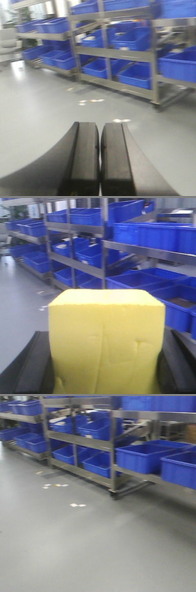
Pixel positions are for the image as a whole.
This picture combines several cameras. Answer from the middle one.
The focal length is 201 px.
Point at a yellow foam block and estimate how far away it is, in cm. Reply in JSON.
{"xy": [106, 341], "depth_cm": 8.7}
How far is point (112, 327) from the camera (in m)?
0.087
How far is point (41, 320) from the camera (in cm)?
227.7
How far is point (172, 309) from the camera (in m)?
1.290
